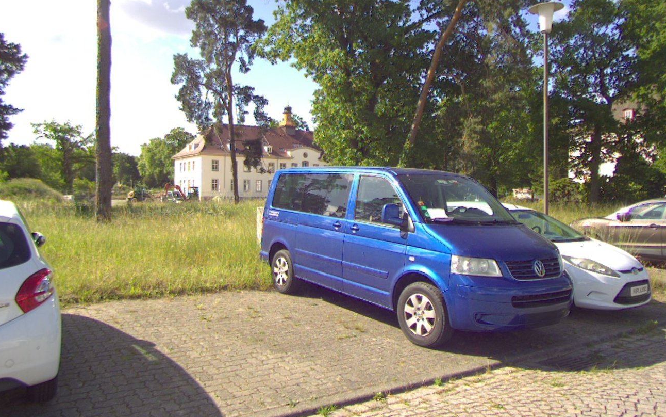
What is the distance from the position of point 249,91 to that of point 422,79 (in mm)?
20609

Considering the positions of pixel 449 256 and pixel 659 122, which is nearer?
pixel 449 256

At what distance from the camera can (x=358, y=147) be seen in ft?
129

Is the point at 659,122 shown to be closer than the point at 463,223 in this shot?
No

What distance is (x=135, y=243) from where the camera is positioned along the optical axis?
9.52 m

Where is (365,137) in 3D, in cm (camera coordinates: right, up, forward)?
(249, 538, 3983)

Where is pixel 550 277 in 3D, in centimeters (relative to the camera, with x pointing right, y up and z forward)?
(230, -71, 569)

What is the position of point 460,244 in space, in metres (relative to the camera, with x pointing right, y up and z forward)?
(1.29, -0.35, 5.37)

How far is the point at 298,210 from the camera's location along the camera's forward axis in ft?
25.0

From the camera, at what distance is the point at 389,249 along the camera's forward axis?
595cm

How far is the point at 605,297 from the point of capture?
7051mm

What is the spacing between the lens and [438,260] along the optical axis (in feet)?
17.7

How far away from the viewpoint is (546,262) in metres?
5.76

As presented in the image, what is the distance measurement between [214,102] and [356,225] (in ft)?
156

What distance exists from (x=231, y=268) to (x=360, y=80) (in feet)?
101

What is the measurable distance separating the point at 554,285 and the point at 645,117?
4095 cm

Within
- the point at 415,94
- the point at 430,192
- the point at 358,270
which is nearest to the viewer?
the point at 358,270

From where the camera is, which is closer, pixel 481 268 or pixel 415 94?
pixel 481 268

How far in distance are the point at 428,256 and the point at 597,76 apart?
42466 mm

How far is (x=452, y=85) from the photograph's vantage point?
38.7 m

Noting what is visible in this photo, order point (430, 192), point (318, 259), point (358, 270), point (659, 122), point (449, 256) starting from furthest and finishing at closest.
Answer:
point (659, 122) → point (430, 192) → point (318, 259) → point (358, 270) → point (449, 256)

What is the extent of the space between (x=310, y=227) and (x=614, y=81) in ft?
151

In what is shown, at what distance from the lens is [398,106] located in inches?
1563
